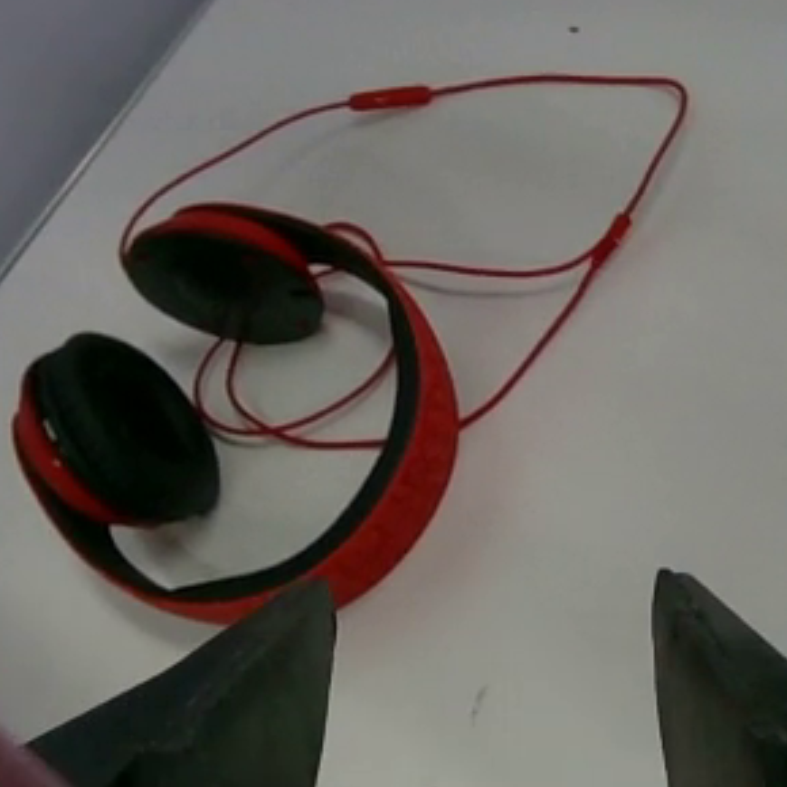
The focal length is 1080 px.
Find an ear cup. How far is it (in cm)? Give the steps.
Location: (128, 435)
Opposite edges: (68, 344), (180, 517)
Size in pixels = √((180 − 68)² + (517 − 344)²) = 206 px
Physical size ≈ 8.3 cm
Depth = focal length × physical size ÷ size in pixels = 1080 × 8.3 ÷ 206 = 43.5 cm
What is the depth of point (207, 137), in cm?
60.6
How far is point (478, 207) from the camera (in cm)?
49.1
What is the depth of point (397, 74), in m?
0.560
